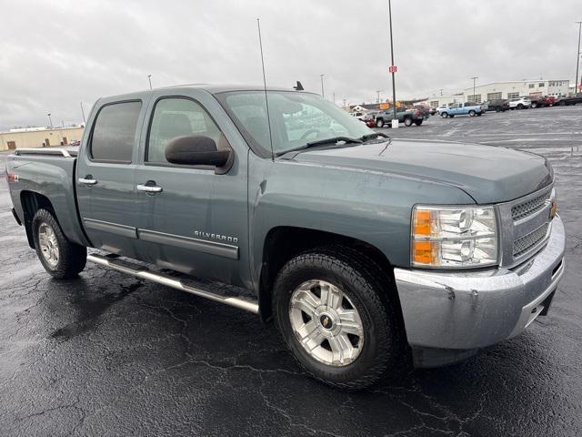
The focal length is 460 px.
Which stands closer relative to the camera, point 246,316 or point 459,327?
point 459,327

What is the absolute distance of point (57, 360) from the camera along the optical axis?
3.43 metres

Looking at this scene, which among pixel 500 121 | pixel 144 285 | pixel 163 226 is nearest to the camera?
pixel 163 226

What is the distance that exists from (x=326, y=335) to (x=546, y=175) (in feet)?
5.53

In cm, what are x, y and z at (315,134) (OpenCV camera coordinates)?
(18, -64, 350)

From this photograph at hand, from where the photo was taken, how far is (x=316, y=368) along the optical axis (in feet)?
9.39

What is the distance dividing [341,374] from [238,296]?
3.11 feet

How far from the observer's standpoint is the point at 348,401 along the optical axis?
273 centimetres

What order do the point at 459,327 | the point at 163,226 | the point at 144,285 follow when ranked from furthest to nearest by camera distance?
the point at 144,285, the point at 163,226, the point at 459,327

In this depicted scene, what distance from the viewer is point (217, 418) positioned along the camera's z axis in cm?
265

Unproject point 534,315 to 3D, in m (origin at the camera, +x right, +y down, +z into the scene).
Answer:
(1.33, 0.53, 2.53)

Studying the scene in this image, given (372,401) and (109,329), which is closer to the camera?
(372,401)

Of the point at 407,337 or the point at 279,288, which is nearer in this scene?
the point at 407,337

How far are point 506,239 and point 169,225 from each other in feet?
7.54

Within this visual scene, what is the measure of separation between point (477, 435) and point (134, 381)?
212 cm

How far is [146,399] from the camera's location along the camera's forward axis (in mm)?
2865

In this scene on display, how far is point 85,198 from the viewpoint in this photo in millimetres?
4277

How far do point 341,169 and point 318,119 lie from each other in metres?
1.25

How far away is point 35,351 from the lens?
359 centimetres

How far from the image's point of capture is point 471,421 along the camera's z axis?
8.23ft

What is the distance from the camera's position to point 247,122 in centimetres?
324

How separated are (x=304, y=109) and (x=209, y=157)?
3.75 ft

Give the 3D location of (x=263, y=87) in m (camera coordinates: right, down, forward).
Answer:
(-0.23, -1.08, 3.84)
